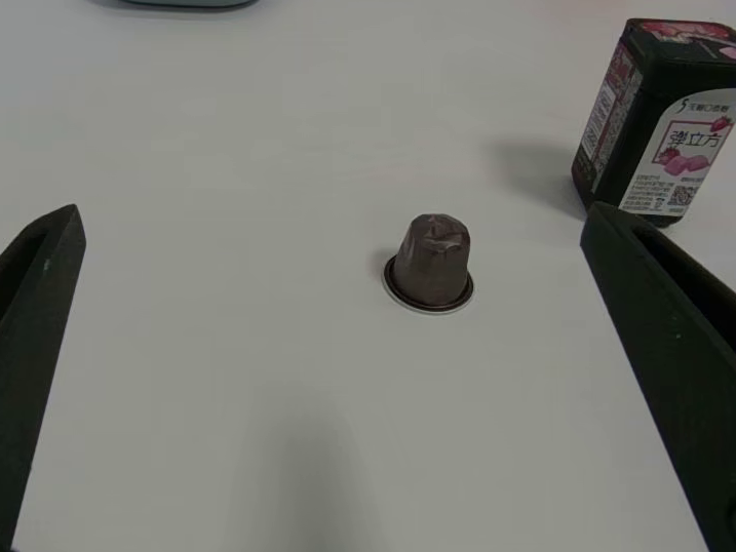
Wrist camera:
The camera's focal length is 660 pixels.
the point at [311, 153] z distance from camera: 13.3 inches
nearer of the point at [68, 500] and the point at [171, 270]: The point at [68, 500]
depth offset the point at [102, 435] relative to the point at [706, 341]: 4.4 inches
